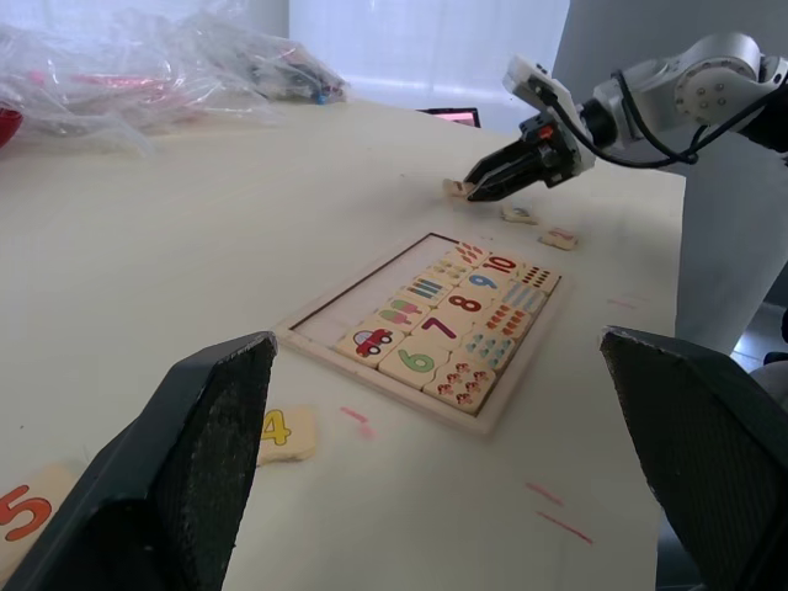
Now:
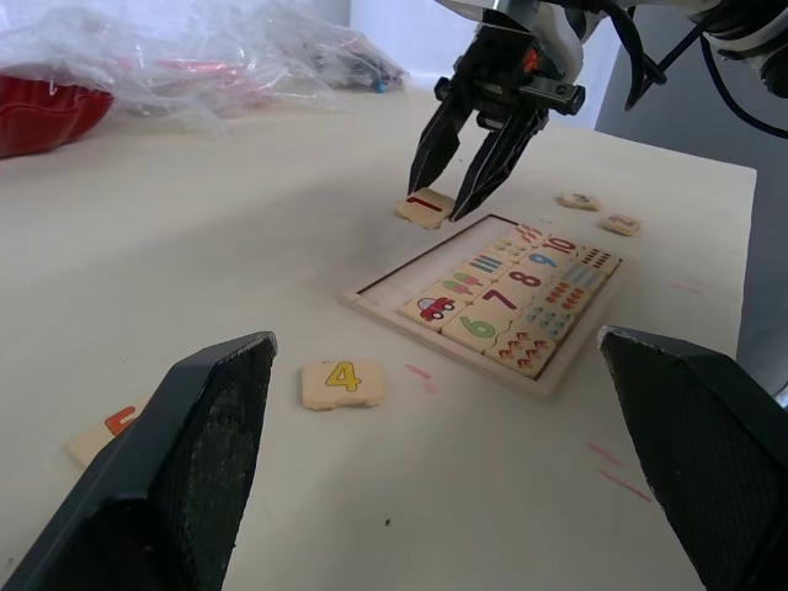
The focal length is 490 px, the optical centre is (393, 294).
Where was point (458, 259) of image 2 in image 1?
[397, 285]
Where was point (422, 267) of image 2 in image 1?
[360, 296]
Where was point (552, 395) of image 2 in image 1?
[492, 432]
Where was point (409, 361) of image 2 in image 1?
[344, 403]
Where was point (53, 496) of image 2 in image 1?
out of view
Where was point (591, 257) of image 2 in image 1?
[531, 276]
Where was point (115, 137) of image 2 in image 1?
[26, 159]
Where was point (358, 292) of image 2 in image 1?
[291, 328]
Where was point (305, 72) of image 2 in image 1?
[240, 85]
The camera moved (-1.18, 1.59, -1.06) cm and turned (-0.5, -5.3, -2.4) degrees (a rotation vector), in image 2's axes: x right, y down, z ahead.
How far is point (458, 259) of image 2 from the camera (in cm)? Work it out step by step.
In image 1: (397, 285)
Lens distortion: small
Without the rotation = (397, 285) rotated by (0.5, 5.3, 2.4) degrees = (443, 282)
Disparity in y = 282 - 259 = 23 px
Pixels from centre = 282 - 294 = -12 px
Depth = (focal length * move down - pixels from centre * move ahead) / disparity = (490 * 1.59 - (-12) * (-1.06)) / 23 = (779.1 - 12.72) / 23 = 766.38 / 23 = 33.3 cm
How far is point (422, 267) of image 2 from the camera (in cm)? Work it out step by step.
In image 1: (360, 296)
Lens distortion: small
Without the rotation = (360, 296) rotated by (0.5, 5.3, 2.4) degrees = (405, 291)
Disparity in y = 291 - 267 = 24 px
Pixels from centre = 291 - 294 = -3 px
Depth = (focal length * move down - pixels from centre * move ahead) / disparity = (490 * 1.59 - (-3) * (-1.06)) / 24 = (779.1 - 3.18) / 24 = 775.92 / 24 = 32.3 cm
